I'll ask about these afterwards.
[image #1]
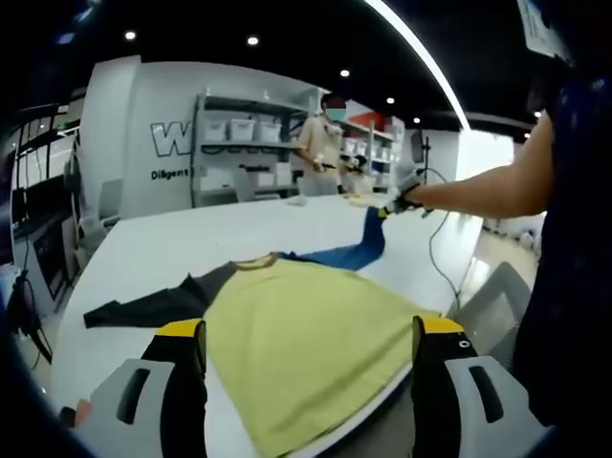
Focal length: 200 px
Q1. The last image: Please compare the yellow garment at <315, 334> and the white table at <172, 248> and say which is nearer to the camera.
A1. the yellow garment

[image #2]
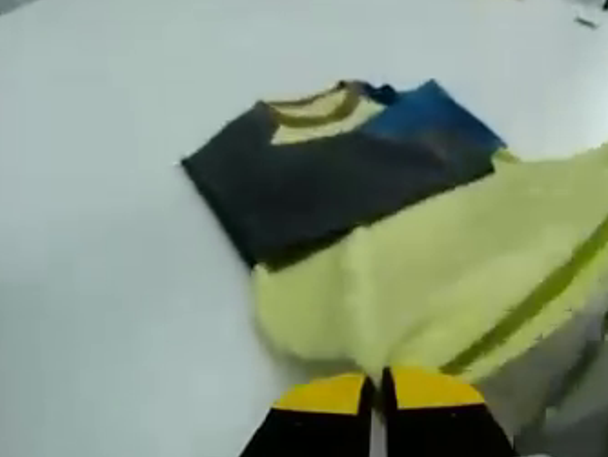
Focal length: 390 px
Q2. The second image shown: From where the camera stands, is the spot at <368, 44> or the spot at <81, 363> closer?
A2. the spot at <81, 363>

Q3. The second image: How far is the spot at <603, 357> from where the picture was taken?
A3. approx. 10 inches

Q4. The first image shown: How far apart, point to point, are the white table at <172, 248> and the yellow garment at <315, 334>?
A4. approx. 20 inches

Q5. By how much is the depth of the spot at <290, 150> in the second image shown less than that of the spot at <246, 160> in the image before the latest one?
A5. 93 inches

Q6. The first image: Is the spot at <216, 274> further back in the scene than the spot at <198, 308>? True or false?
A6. true

